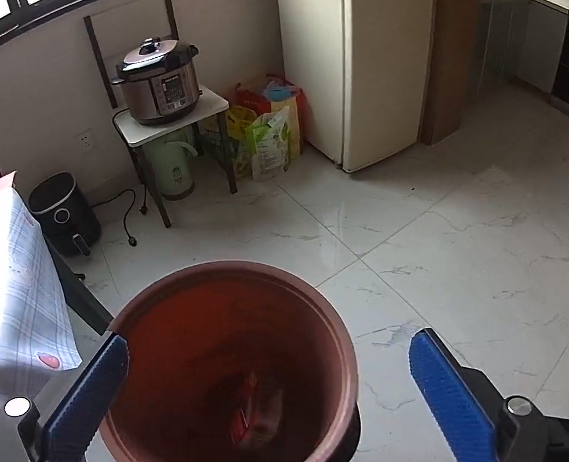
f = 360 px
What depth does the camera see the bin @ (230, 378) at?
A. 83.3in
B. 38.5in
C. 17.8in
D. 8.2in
C
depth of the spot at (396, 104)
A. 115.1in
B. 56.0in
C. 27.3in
B
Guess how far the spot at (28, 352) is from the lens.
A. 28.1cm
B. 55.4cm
A
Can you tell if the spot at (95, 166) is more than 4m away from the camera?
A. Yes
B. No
B
